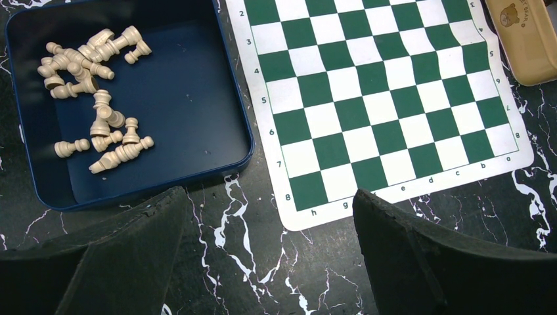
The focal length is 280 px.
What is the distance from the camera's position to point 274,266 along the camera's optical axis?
11.72 inches

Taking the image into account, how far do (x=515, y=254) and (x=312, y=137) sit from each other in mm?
263

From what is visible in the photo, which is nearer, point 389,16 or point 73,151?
point 73,151

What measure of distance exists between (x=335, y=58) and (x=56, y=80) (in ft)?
0.995

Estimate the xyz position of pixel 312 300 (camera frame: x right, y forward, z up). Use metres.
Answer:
(0.041, 0.298, -0.148)

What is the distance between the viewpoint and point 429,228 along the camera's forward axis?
0.090 metres

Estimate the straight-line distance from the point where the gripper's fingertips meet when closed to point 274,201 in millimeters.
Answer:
160

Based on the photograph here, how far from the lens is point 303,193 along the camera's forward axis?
0.312m

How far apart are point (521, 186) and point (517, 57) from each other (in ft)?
0.543

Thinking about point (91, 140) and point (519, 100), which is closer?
point (91, 140)

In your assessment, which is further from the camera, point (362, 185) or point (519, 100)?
point (519, 100)

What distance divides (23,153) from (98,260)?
296 millimetres

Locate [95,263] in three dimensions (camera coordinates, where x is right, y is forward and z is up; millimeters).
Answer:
(-46, 73, -27)

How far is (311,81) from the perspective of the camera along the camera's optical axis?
1.089 feet

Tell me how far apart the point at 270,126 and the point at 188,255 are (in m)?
0.162

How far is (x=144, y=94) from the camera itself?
307 mm

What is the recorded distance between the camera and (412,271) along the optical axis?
86 millimetres

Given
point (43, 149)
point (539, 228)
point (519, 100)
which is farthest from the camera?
point (519, 100)

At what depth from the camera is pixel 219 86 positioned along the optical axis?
1.044 ft

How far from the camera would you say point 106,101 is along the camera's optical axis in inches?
11.55

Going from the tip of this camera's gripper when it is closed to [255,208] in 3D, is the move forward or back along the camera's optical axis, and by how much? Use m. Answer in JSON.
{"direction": "forward", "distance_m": 0.154}

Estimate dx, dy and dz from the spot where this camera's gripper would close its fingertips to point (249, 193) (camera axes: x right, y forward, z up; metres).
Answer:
(-0.023, 0.156, -0.017)

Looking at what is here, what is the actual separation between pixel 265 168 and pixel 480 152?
26.8 centimetres

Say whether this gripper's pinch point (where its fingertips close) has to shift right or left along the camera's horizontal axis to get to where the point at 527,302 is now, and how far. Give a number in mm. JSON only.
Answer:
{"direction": "right", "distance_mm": 49}

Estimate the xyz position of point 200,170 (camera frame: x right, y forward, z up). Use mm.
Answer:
(-78, 303, -10)

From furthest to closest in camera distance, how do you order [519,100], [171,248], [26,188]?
[519,100] > [26,188] > [171,248]

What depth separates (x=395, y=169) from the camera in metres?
0.330
